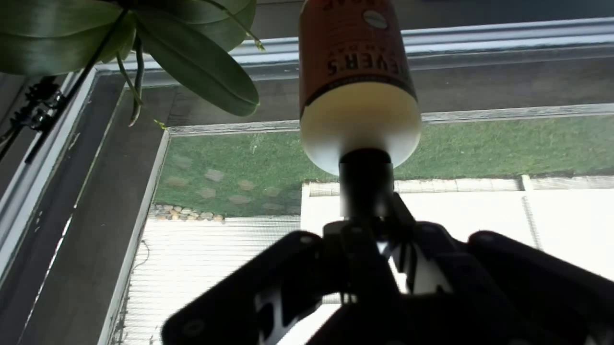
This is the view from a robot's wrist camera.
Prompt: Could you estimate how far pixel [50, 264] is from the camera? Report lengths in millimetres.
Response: 338 millimetres

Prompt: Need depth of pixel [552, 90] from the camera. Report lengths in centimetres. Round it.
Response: 41 centimetres

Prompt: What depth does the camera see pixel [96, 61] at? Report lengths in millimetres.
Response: 217 millimetres

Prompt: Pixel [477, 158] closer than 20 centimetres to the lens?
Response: Nope

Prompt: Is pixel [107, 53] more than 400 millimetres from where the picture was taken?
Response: Nope

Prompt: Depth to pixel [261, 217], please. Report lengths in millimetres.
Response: 406 millimetres

